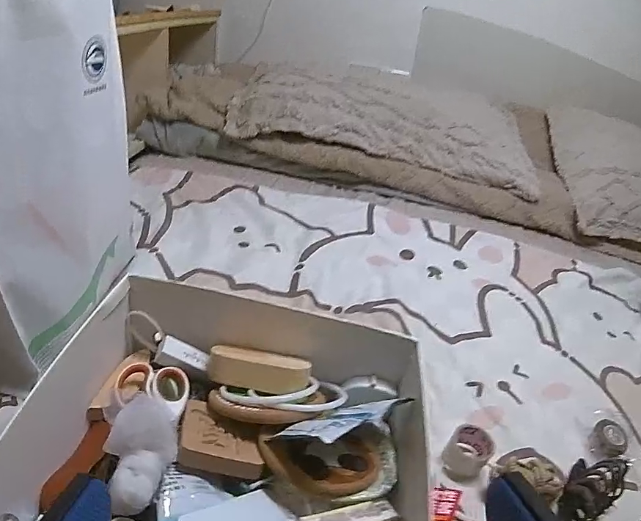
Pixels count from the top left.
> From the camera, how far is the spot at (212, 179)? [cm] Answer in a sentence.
In this image, the depth of the spot at (212, 179) is roughly 80.3 cm.
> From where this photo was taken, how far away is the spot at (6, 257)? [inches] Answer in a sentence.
In this image, the depth of the spot at (6, 257) is roughly 11.9 in.
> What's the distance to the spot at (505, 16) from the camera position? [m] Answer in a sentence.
The spot at (505, 16) appears at a camera distance of 1.066 m.
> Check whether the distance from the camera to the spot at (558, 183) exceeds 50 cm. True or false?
true
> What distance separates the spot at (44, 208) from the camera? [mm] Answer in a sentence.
The spot at (44, 208) is at a depth of 334 mm.
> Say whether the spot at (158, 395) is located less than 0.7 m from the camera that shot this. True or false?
true
